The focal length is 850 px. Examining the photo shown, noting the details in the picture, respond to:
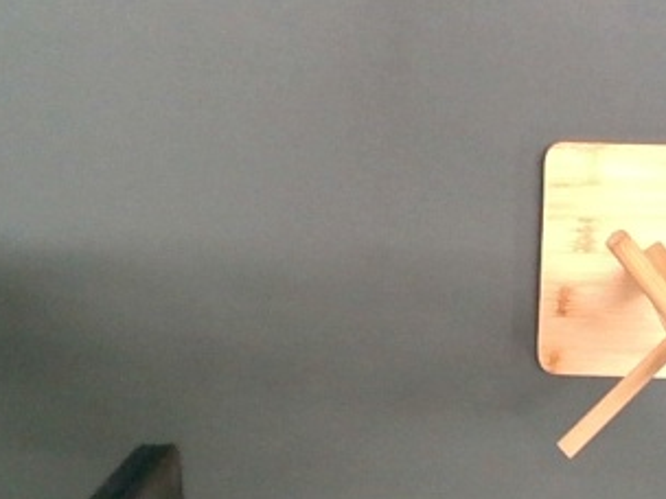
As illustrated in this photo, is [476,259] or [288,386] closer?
[476,259]

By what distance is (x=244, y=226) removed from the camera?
60.6 centimetres

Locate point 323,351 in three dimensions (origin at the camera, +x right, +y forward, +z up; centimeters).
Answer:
(-0.5, 61.5, -7.1)

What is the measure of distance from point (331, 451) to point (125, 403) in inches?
6.01

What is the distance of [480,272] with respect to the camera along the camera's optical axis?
0.580 metres

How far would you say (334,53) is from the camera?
1.857 ft

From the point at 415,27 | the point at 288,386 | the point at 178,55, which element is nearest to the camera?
the point at 415,27

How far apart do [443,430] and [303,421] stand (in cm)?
10.1

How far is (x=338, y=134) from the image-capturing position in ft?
1.896

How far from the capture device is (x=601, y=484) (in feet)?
1.962

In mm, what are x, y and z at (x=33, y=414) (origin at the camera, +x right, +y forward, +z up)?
(-214, 670, -118)

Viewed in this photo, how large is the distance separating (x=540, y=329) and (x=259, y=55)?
26.6cm

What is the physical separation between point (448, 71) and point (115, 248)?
26.5cm

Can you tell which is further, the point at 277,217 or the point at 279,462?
the point at 279,462

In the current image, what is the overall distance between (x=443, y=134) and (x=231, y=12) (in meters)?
0.164

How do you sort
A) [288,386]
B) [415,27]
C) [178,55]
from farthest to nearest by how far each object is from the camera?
[288,386] > [178,55] > [415,27]

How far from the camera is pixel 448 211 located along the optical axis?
57.5cm

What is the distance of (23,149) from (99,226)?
0.075 m

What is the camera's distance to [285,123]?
583 mm

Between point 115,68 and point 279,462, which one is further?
point 279,462

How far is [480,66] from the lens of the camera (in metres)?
0.548

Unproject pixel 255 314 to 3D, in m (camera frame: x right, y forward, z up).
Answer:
(-0.053, 0.619, -0.044)

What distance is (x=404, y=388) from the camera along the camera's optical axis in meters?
0.610
